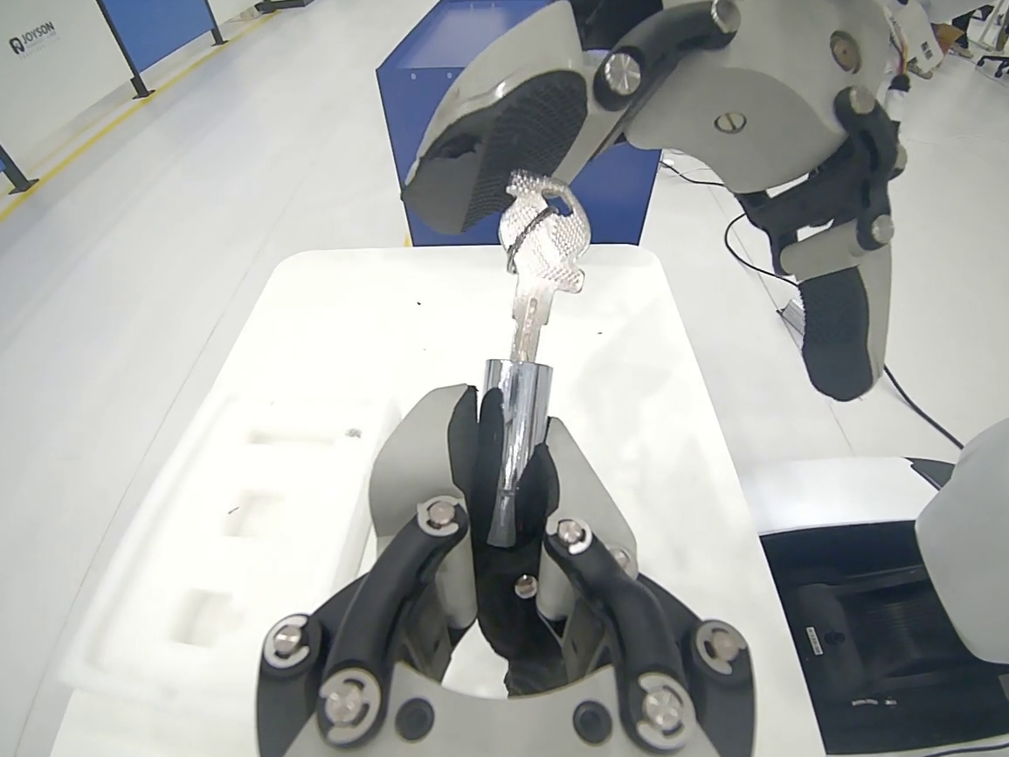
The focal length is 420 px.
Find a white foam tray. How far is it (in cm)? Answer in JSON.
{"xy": [252, 523], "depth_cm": 37.5}
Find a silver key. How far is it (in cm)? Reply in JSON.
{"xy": [543, 240], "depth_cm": 11.0}
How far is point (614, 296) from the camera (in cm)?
59.0
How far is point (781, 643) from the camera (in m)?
0.331
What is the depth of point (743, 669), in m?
0.067
